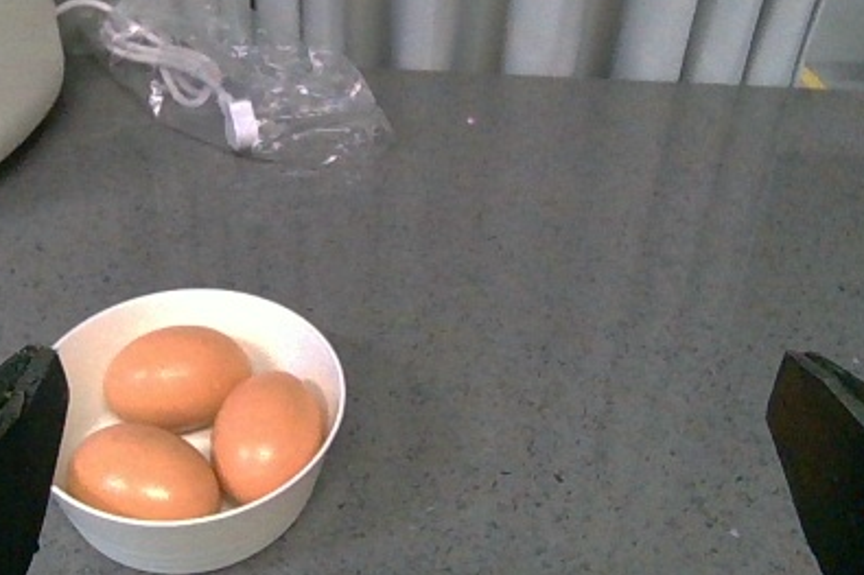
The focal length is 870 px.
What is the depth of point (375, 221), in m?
0.515
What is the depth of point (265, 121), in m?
0.578
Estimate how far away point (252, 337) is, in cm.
37.0
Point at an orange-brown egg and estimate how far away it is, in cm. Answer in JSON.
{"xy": [134, 468], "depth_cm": 29.8}
